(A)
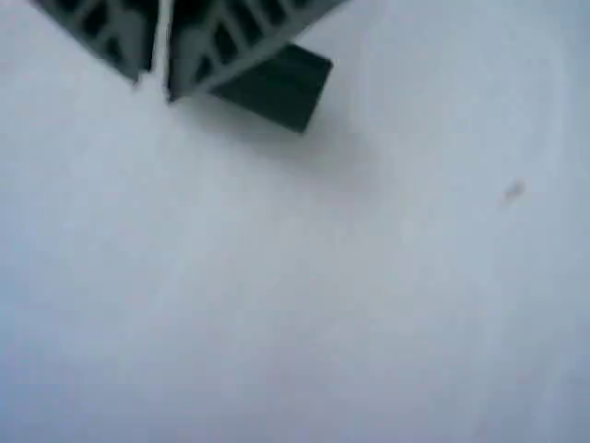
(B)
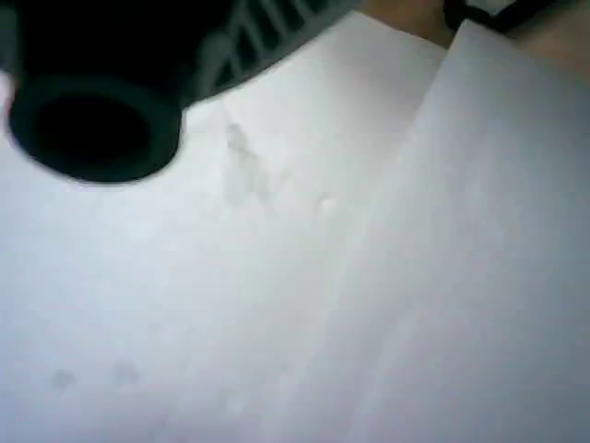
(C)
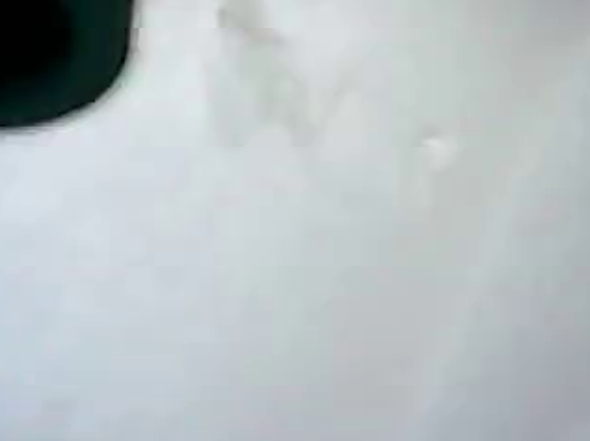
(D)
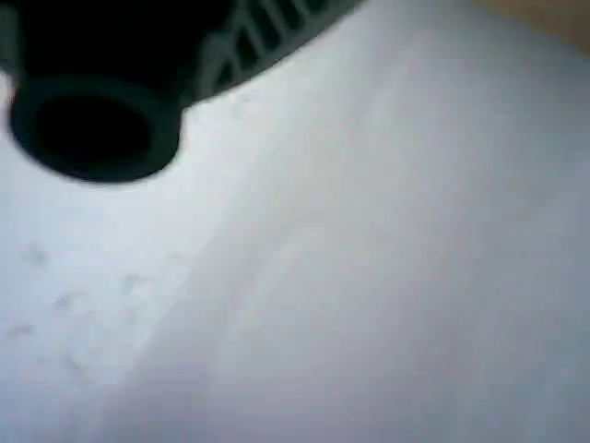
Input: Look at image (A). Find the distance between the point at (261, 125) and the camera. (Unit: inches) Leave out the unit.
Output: 7.8
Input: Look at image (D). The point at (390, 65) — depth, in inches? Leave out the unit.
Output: 7.7
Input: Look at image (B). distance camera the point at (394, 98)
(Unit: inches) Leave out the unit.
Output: 8.1
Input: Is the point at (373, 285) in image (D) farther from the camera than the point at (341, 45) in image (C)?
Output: yes
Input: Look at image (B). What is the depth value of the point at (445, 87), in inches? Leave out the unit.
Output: 8.1
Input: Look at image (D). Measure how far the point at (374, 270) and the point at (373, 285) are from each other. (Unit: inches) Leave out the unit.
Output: 0.4
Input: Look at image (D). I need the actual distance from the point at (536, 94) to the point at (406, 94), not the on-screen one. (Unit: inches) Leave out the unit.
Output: 2.5
